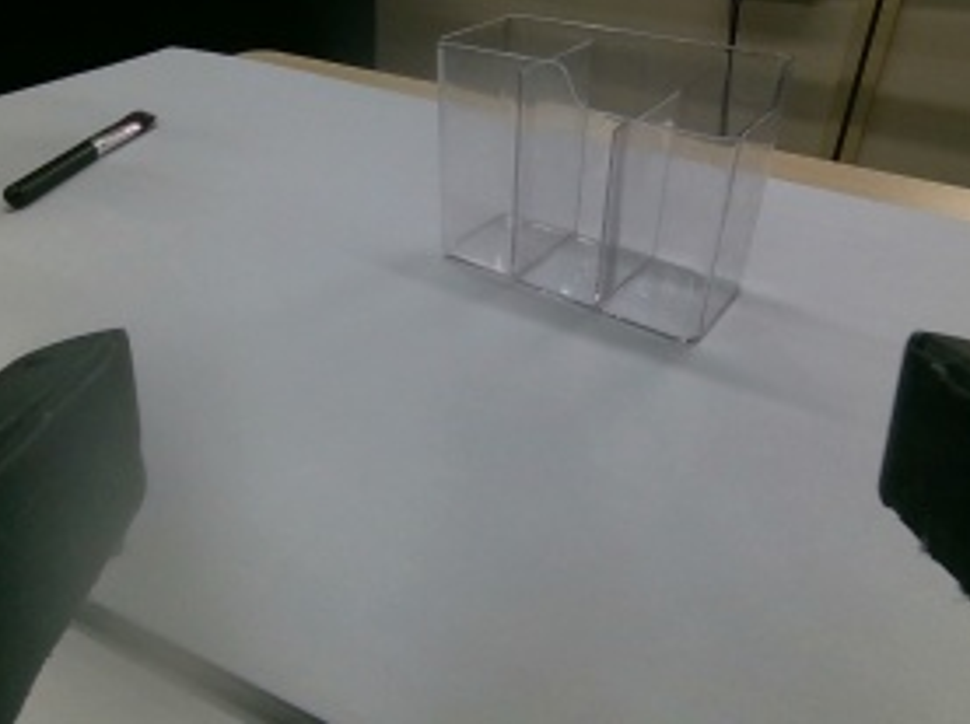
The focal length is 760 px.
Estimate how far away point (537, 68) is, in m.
0.28
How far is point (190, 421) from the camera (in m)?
0.27
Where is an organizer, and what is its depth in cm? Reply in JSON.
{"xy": [607, 124], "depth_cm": 27.5}
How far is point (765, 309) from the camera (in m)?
0.32
